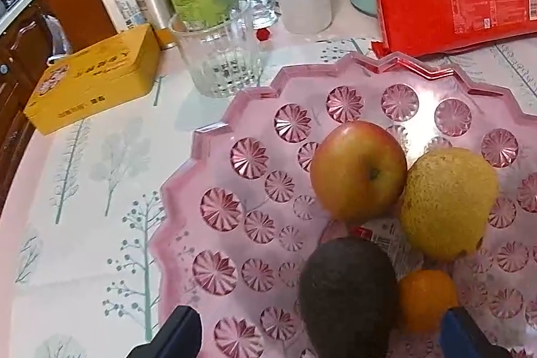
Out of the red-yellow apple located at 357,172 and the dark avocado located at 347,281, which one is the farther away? The red-yellow apple.
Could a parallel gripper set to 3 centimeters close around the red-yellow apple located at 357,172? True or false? False.
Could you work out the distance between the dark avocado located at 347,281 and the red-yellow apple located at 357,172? 6.8 centimeters.
